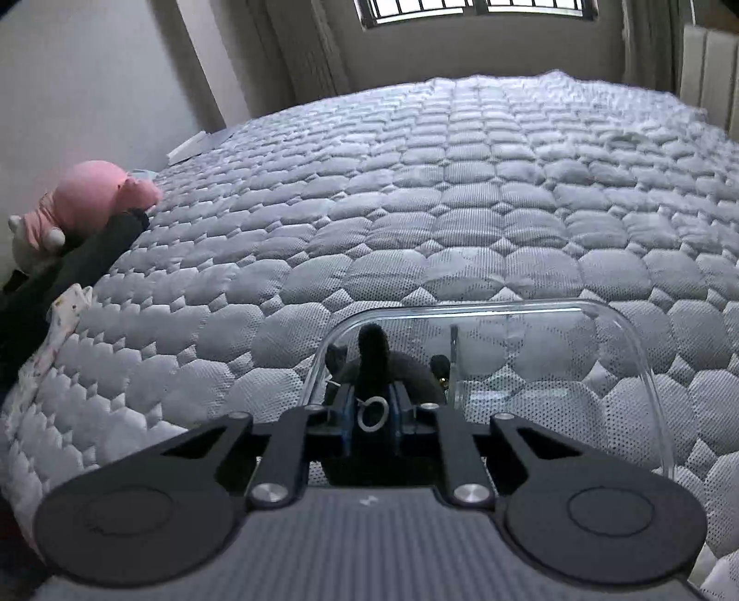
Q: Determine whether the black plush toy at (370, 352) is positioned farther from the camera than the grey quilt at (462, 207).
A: No
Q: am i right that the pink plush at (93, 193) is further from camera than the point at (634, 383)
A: Yes
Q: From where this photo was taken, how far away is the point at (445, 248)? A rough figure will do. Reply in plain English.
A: The point at (445, 248) sits 32 centimetres from the camera.
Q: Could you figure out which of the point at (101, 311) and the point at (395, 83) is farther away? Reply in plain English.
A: Out of the point at (101, 311) and the point at (395, 83), the one further from the camera is the point at (395, 83).
